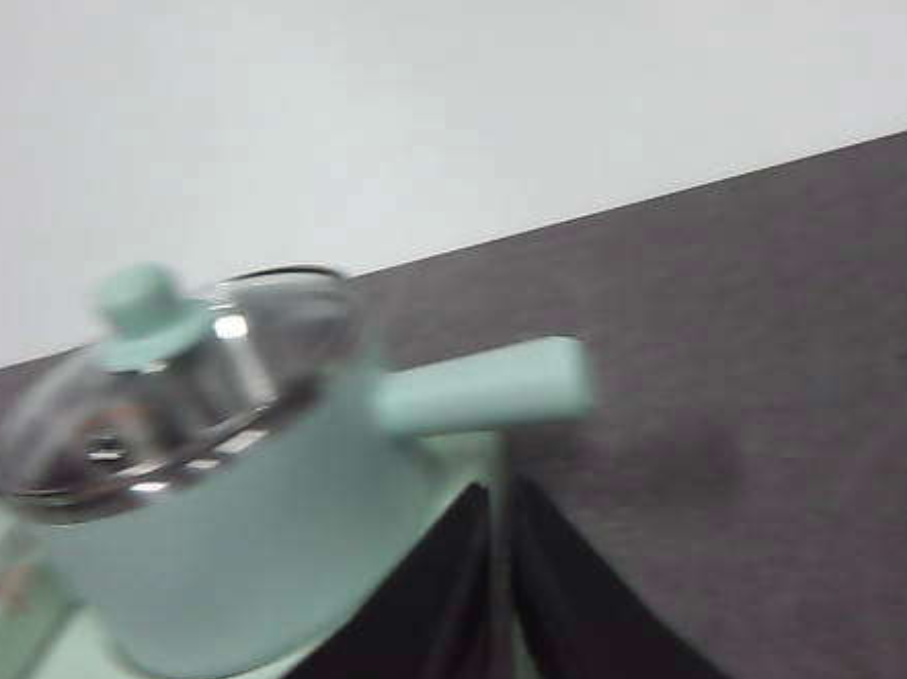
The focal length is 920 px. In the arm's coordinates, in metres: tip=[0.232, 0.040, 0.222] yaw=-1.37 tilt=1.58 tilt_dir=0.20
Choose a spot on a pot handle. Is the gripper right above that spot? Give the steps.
Pot handle: at (479, 390)
Where the gripper would land: below the picture
Offset right in the picture: about -0.037 m
Offset up in the picture: about 0.205 m
Picture right, in the arm's axes = (cos(yaw), sin(yaw)) = (cos(-1.37), sin(-1.37)) = (0.199, -0.980)
Picture up, in the arm's axes = (-sin(yaw), cos(yaw)) = (0.980, 0.199)
Move = offset right * picture right + offset up * picture up = -0.037 * (0.199, -0.980) + 0.205 * (0.980, 0.199) = (0.194, 0.077) m
Goal = tip + move = (0.232, 0.040) + (0.194, 0.077) = (0.426, 0.117) m
Distance to move = sqrt(0.194^2 + 0.077^2) = 0.209 m
Lined up (within 0.02 m)? 0.209 >= 0.02, so no
